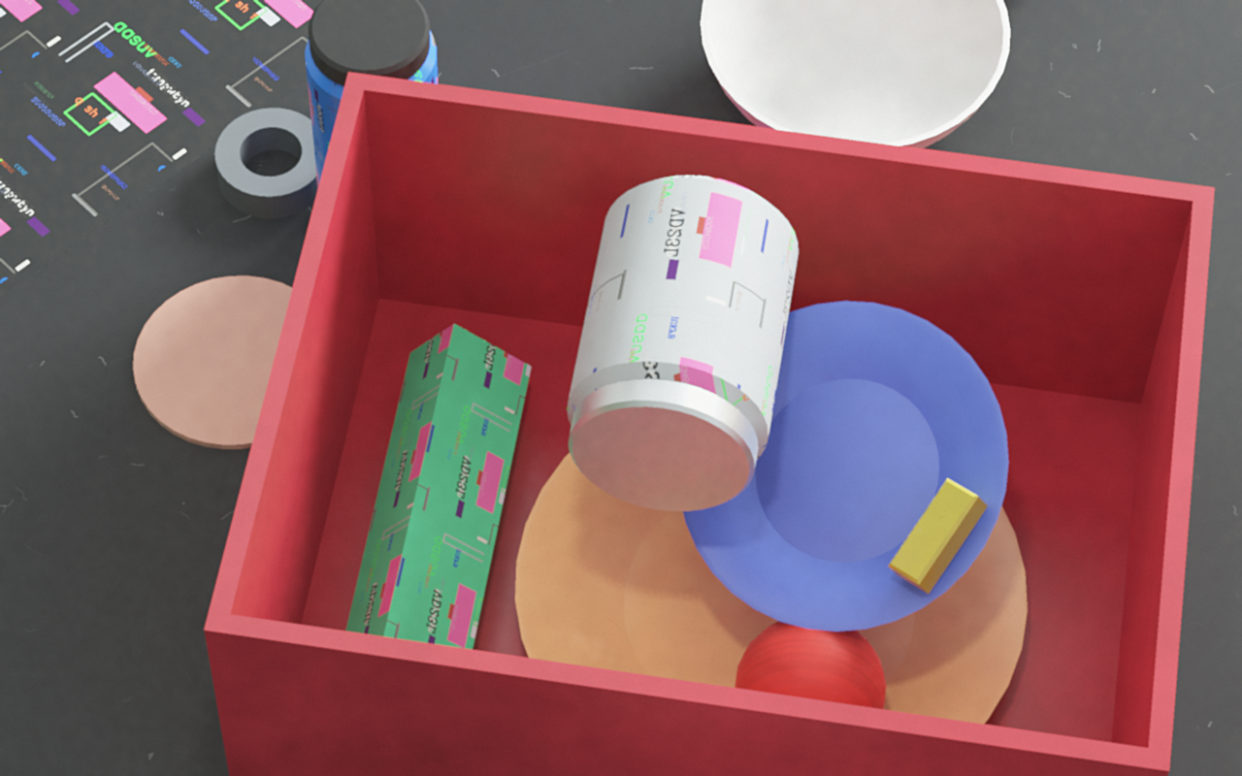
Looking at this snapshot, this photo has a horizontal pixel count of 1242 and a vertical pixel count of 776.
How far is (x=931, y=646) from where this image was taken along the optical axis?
1.609 metres

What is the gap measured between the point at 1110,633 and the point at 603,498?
24.9cm

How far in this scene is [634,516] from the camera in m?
1.646

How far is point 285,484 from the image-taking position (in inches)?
59.89

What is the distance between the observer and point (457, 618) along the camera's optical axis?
1.580 metres

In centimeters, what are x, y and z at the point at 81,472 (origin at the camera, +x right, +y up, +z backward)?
(-26.2, -4.1, -166.7)

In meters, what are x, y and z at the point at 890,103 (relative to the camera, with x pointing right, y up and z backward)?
(0.141, 0.149, -1.796)

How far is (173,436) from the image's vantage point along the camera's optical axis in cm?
168.0

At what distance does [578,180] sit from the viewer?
5.302ft

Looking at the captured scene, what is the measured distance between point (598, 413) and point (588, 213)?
189mm

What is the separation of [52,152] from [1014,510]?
1.161m

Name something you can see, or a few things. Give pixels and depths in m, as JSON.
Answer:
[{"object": "bowl", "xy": [858, 64], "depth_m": 1.810}, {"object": "box", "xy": [441, 493], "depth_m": 1.601}]

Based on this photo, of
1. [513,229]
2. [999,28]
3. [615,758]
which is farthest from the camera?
[999,28]

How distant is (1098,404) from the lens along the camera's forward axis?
169.5 centimetres

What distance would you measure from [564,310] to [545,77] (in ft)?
0.528

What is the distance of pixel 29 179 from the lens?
2.597 metres

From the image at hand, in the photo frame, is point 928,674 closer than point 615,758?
No

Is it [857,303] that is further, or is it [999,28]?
[999,28]
